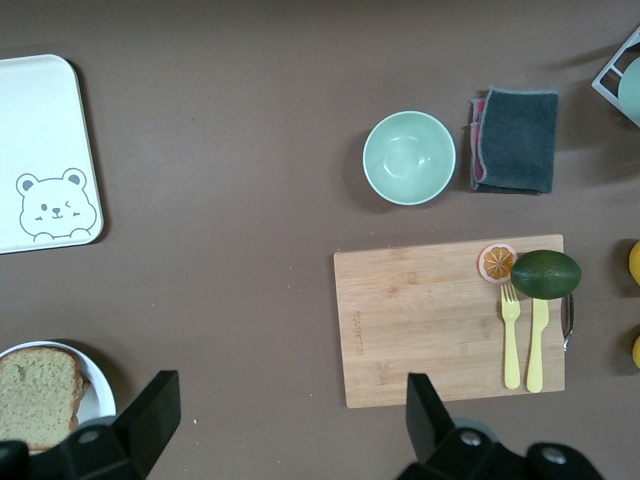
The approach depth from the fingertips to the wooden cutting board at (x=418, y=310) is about 390 mm.
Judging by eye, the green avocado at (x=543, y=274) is 498 mm from the camera.
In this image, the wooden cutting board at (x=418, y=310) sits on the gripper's right.
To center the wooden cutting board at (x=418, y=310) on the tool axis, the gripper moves 154 mm to the right and 86 mm down.
